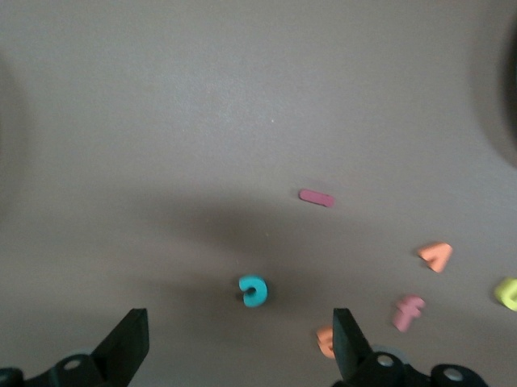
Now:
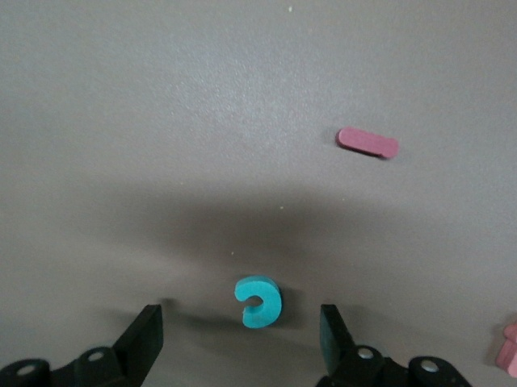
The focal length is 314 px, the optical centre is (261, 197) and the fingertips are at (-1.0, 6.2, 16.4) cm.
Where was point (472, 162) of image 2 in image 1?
[377, 207]
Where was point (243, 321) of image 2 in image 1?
[244, 302]
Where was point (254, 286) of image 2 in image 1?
[251, 282]
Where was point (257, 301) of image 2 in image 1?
[252, 290]
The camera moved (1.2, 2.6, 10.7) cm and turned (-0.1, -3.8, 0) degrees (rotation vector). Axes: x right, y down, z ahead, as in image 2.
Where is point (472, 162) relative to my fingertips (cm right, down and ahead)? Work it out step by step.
In image 1: (377, 207)
Lens distortion: small
Without the rotation = (377, 207) rotated by (0.1, 3.8, 0) degrees = (401, 207)
Parallax in x = 401 - 472 = -71 px
Pixels from centre = 401 - 261 = 140 px
Depth = (focal length * move right - pixels from centre * move ahead) / parallax = (314 * 1.2 - 140 * 10.7) / (-71) = (376.8 - 1498) / (-71) = -1121.2 / (-71) = 15.8 cm
Right of the camera ≈ 10.8 cm
Down from the camera ≈ -1.8 cm
Offset = (right, down, depth) - fingertips = (10.8, -1.8, 15.8) - (-1.0, 6.2, 16.4) = (11.8, -8.0, -0.6) cm
Would closing now pinch that exact spot? no
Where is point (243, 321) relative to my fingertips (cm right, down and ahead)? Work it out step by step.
In image 1: (244, 302)
Lens distortion: small
Without the rotation = (244, 302) rotated by (0.1, 3.8, 0) degrees = (265, 301)
Parallax in x = 265 - 243 = 22 px
Pixels from centre = 265 - 261 = 4 px
Depth = (focal length * move right - pixels from centre * move ahead) / parallax = (314 * 1.2 - 4 * 10.7) / 22 = (376.8 - 42.8) / 22 = 334 / 22 = 15.2 cm
Right of the camera = (x - centre x) * depth / focal length = (243 - 261) * 15.2 / 314 = -0.9 cm
Down from the camera = (y - centre y) * depth / focal length = (321 - 197) * 15.2 / 314 = 6.0 cm
Offset = (right, down, depth) - fingertips = (-0.9, 6.0, 15.2) - (-1.0, 6.2, 16.4) = (0.1, -0.2, -1.2) cm
Would closing now pinch that exact spot? yes
